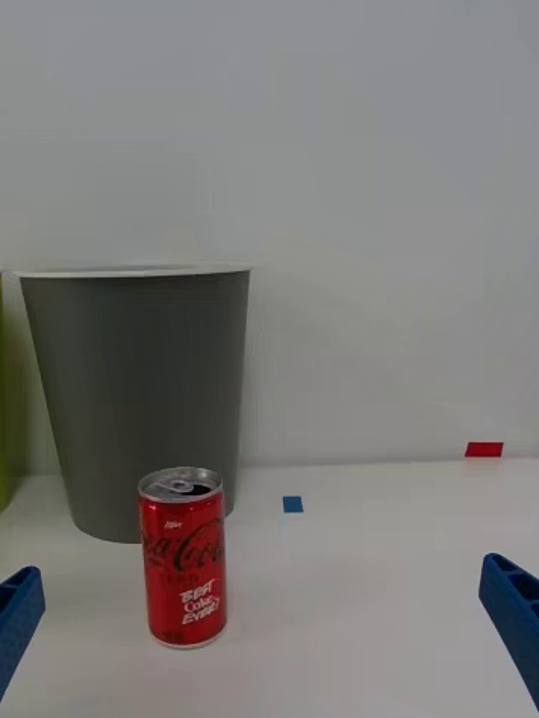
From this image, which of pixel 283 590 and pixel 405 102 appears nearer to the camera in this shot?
pixel 283 590

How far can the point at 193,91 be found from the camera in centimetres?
59.8

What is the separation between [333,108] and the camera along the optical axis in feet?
2.009

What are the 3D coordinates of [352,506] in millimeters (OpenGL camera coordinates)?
(81, -145, -574)

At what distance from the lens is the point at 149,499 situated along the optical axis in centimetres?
34.8

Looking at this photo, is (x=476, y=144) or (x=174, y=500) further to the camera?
(x=476, y=144)

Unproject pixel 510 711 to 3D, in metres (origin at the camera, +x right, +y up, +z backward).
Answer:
(0.134, -0.195, -0.313)

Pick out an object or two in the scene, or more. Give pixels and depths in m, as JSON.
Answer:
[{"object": "red can", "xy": [183, 556], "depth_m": 0.350}, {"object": "gray bin", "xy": [137, 397], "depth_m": 0.471}]

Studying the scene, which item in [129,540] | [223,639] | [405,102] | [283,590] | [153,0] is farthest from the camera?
[405,102]

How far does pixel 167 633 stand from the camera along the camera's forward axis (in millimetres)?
362

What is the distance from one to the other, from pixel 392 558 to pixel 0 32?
591 millimetres

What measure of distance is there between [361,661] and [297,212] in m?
0.439

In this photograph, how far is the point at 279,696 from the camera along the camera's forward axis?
32.4cm

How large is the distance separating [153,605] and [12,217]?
0.428 m

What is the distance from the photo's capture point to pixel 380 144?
0.624 meters

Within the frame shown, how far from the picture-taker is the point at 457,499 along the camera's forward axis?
1.936ft

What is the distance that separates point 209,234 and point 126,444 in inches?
10.01

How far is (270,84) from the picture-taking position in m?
0.602
